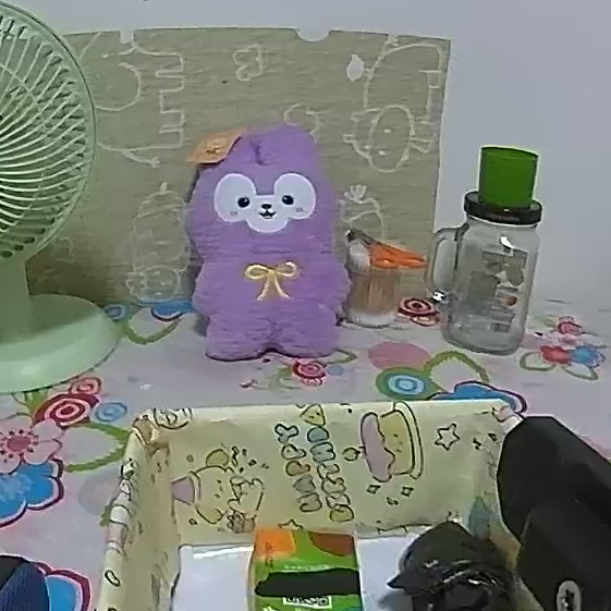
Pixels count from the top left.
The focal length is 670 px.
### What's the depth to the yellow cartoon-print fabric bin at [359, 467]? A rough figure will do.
35 centimetres.

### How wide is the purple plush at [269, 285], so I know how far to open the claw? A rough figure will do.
12 centimetres.

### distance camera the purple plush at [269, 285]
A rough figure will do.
57 centimetres.

